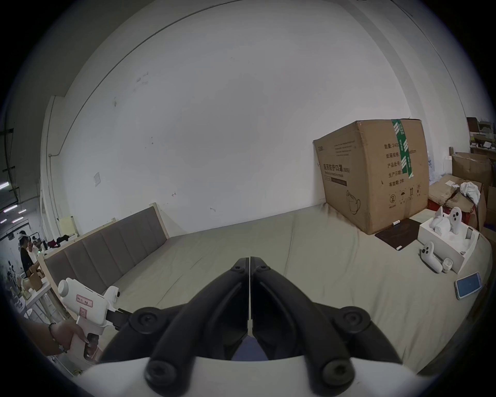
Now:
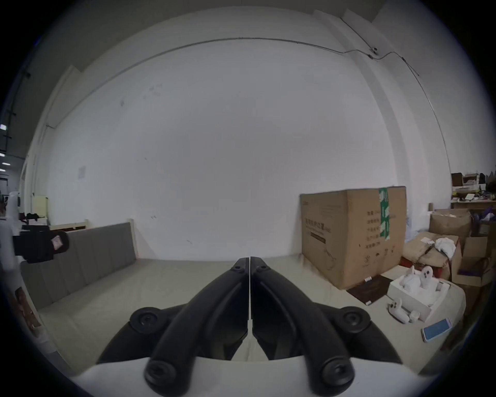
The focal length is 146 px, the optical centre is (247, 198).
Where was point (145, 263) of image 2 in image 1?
[175, 240]
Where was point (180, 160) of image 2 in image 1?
[186, 134]
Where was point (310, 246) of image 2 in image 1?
[333, 192]
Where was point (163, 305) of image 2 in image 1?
[192, 273]
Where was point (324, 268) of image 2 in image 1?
[349, 213]
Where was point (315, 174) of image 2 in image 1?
[325, 118]
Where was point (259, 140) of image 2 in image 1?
[259, 94]
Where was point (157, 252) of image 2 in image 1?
[185, 227]
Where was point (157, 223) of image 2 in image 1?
[179, 200]
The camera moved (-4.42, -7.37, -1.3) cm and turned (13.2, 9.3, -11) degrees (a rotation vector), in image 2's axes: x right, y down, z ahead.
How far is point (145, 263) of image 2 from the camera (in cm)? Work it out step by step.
Same point in image 1: (175, 240)
Lens distortion: too large to triangulate
Estimated depth ≈ 97.6 cm
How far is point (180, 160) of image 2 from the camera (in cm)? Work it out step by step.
Same point in image 1: (186, 134)
Lens distortion: too large to triangulate
Estimated depth ≈ 113.9 cm
